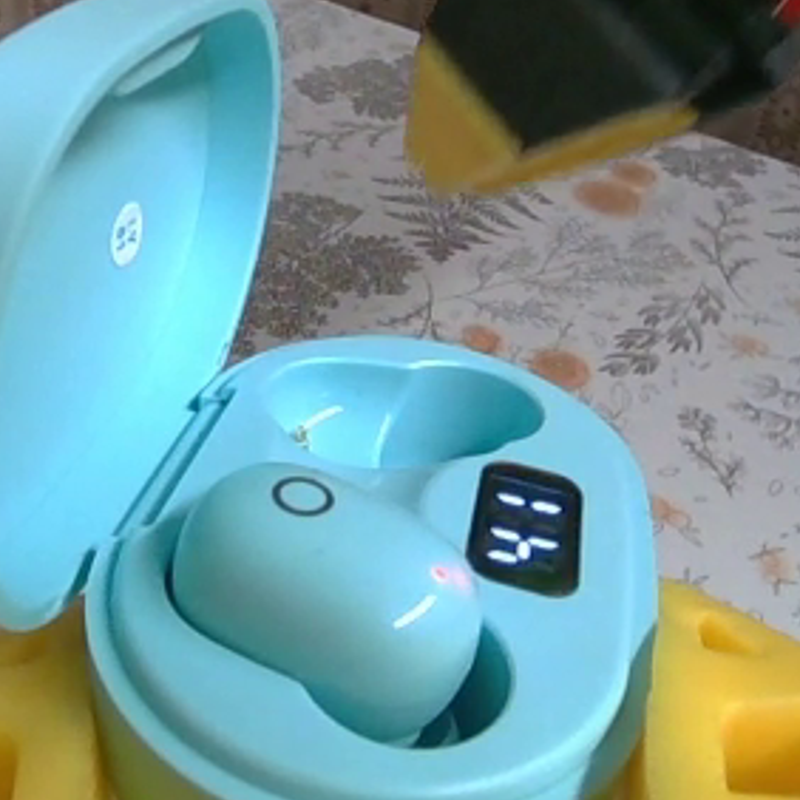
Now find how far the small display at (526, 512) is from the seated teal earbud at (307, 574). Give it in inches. 0.9
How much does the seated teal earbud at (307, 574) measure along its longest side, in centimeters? 2.1
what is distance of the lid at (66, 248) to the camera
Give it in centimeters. 9.0
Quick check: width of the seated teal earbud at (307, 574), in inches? 0.5
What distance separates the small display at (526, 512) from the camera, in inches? 3.4
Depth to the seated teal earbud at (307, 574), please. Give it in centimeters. 7.1
